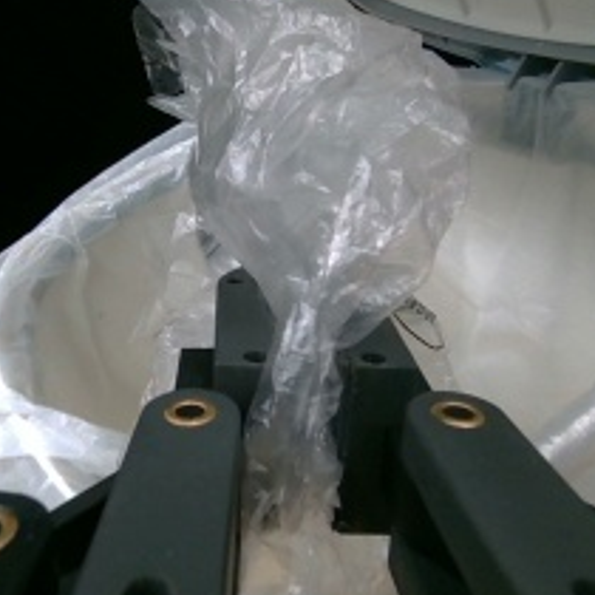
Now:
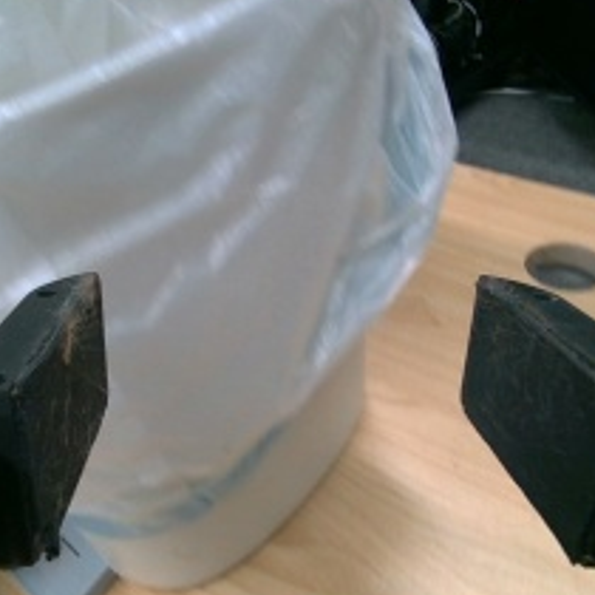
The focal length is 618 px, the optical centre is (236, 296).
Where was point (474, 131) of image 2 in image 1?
out of view
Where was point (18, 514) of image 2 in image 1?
on the gripper
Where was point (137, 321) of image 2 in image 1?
out of view
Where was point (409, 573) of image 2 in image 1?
out of view
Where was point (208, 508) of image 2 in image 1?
out of view
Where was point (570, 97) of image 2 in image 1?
out of view
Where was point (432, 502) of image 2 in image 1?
out of view
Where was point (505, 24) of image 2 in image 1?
out of view
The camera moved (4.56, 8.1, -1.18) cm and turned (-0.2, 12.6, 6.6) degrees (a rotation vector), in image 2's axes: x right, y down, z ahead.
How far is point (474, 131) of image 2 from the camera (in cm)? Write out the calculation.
In image 1: out of view, so can't triangulate
Estimated depth ~ 173.1 cm
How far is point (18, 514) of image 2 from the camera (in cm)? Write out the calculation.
In image 1: it moves with the camera, so can't triangulate
Estimated depth ~ 7.3 cm
